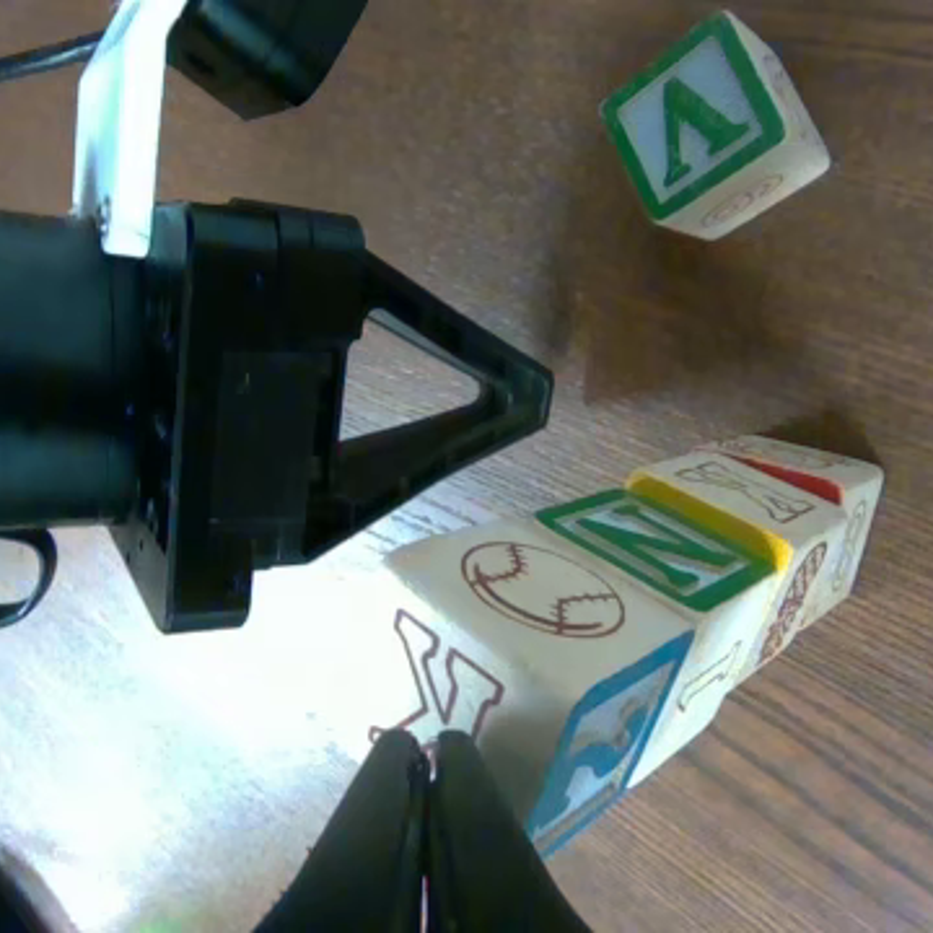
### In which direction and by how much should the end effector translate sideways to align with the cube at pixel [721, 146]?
Something like 5.7 centimetres to the right.

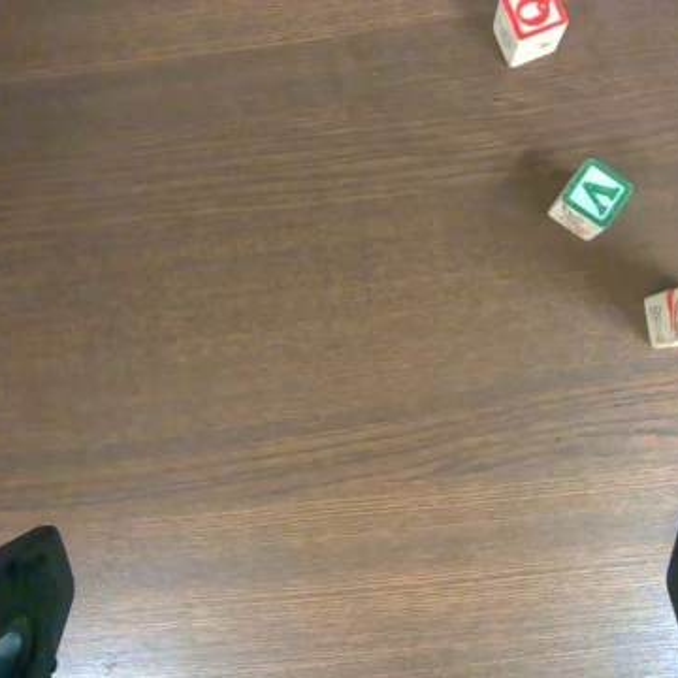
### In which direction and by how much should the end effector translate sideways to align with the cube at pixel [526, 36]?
Something like 8.5 centimetres to the right.

